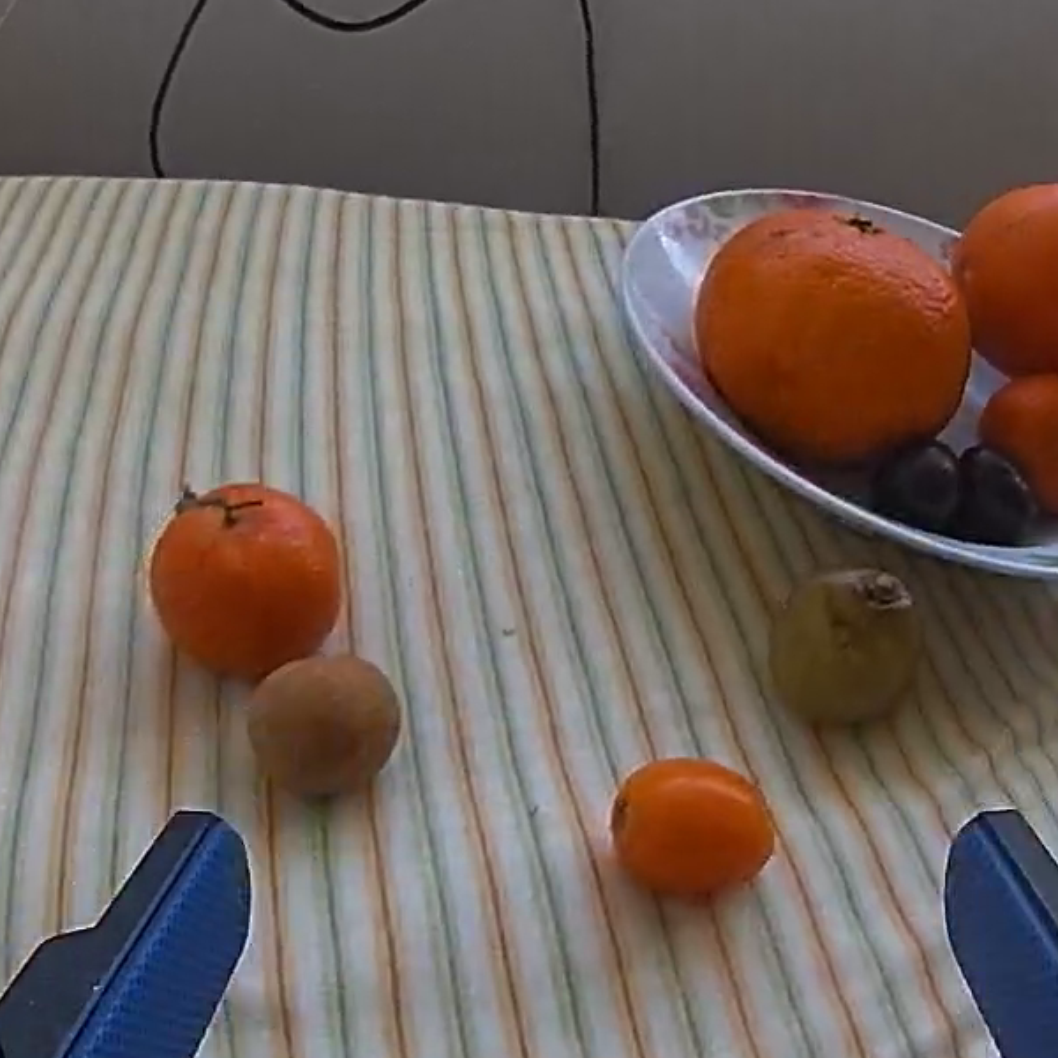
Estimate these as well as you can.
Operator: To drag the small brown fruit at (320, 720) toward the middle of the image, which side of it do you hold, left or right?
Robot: right
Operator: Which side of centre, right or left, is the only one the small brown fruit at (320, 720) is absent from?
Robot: right
